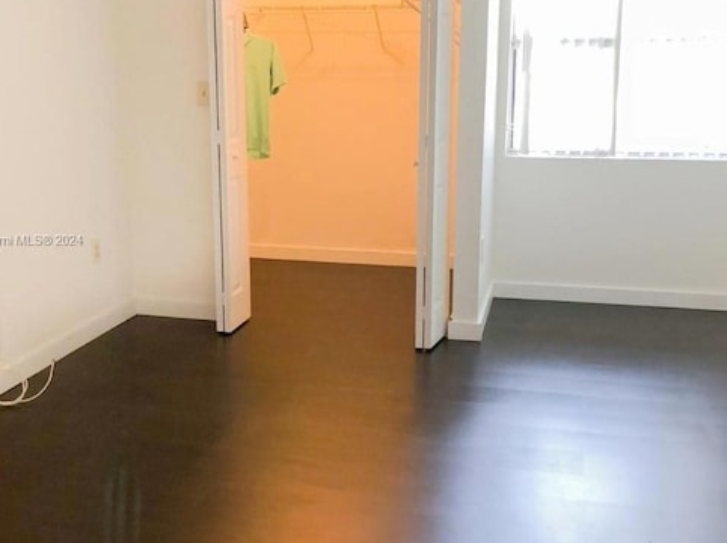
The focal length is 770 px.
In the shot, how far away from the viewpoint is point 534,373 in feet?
12.2

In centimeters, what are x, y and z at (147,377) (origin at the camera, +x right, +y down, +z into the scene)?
(-101, 50, 367)

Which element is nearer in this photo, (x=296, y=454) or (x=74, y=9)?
(x=296, y=454)

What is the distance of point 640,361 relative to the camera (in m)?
3.90

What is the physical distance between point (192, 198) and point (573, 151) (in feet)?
7.83

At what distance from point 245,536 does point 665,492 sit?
1414 millimetres

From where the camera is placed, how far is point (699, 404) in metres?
3.36

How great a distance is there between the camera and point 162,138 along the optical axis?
170 inches

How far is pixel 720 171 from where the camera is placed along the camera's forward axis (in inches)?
182

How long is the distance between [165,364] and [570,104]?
9.53 feet

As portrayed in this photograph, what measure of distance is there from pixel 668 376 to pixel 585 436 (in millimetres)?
880

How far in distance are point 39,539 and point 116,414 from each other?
92 cm

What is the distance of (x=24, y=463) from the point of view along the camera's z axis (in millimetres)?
2842

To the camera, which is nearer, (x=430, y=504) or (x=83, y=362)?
(x=430, y=504)

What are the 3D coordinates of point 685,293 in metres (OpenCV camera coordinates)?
(2.02, 0.14, 4.82)

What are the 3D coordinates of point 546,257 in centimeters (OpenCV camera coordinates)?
(119, -9, 499)

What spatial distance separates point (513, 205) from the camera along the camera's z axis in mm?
4971

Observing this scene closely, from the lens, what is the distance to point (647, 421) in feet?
10.5

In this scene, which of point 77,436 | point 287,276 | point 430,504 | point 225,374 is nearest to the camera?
point 430,504

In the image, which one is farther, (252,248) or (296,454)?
(252,248)

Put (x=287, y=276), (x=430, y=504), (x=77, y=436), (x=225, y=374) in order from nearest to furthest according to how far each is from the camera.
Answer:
(x=430, y=504), (x=77, y=436), (x=225, y=374), (x=287, y=276)

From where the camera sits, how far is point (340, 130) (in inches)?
234

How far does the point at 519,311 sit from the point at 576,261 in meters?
0.55
